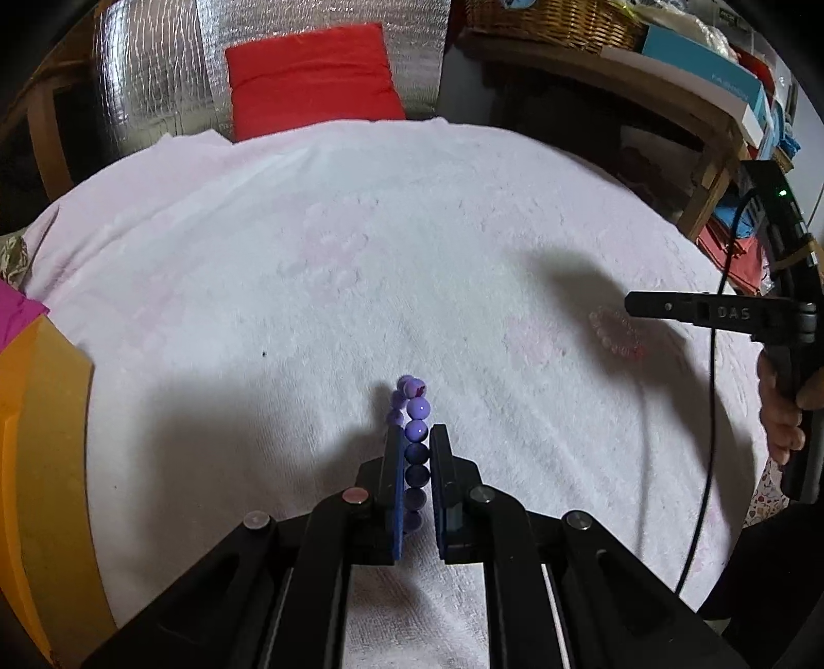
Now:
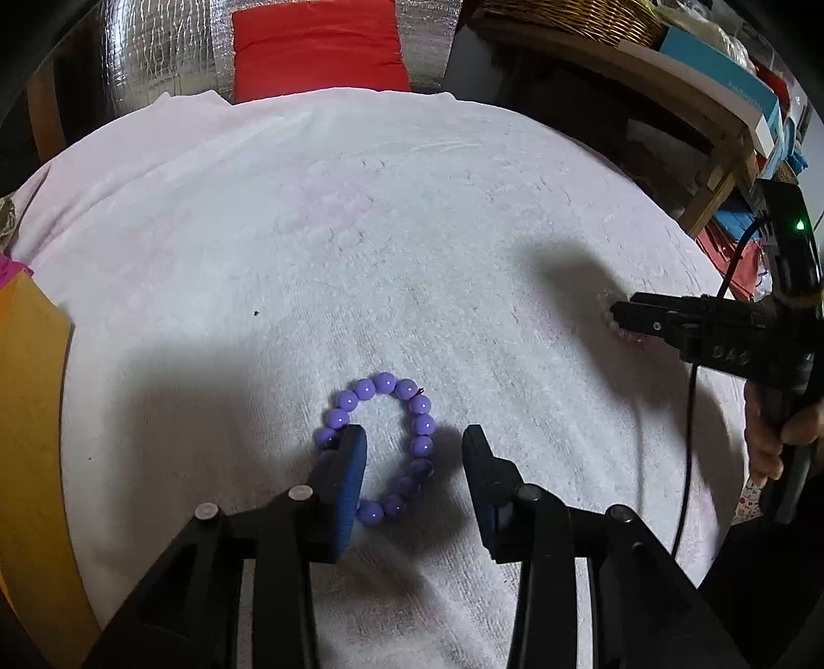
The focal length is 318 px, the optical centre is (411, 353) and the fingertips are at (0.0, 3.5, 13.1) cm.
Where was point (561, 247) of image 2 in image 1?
[553, 269]
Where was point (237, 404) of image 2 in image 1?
[250, 436]
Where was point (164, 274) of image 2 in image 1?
[176, 317]
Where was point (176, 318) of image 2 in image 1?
[190, 359]
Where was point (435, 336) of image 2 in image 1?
[428, 369]
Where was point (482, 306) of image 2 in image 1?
[473, 336]
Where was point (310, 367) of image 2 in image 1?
[313, 402]
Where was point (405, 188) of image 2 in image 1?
[399, 223]
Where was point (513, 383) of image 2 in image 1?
[503, 409]
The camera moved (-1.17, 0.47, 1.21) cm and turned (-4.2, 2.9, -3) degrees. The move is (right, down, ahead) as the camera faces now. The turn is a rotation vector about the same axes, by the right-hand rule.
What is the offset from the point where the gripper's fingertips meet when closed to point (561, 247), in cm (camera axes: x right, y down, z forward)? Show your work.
Match in image 1: (553, 269)
Lens distortion: too large to triangulate
Estimated depth ≈ 22.2 cm
Right of the camera ≈ 11.9 cm
Down from the camera ≈ -8.5 cm
Offset = (right, down, depth) - fingertips = (11.9, -8.5, 22.2) - (0.0, 3.5, 13.1) = (11.9, -12.0, 9.1) cm
Would the fingertips close on that exact spot? no
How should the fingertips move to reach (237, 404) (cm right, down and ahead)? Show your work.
Match in image 1: (250, 436)
Lens distortion: too large to triangulate
Estimated depth ≈ 12.9 cm
Right of the camera ≈ -8.0 cm
Down from the camera ≈ 2.4 cm
Offset = (right, down, depth) - fingertips = (-8.0, 2.4, 12.9) - (0.0, 3.5, 13.1) = (-8.0, -1.1, -0.2) cm
Would the fingertips close on that exact spot? no
